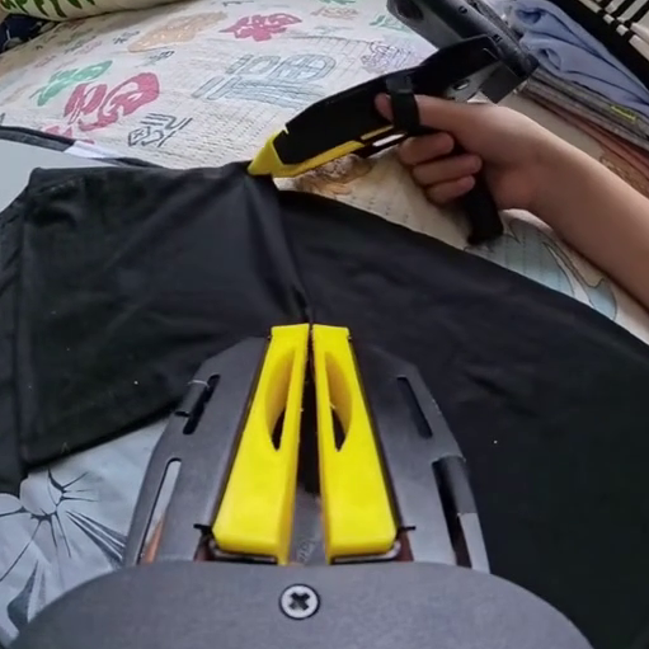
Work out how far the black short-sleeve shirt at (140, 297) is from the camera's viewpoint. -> 217 mm
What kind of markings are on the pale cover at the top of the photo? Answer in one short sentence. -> It has colourful designs that look like written characters, in red, green, blue and other colours.
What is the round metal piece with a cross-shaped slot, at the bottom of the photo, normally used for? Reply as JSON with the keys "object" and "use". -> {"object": "screw", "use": "fastening parts together"}
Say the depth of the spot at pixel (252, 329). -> 204 mm
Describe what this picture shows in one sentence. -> A gripper with yellow fingertips is in front of a dark piece of fabric laid out on a bed-like surface, while a person's hand holds a second similar gripper at the fabric's edge.
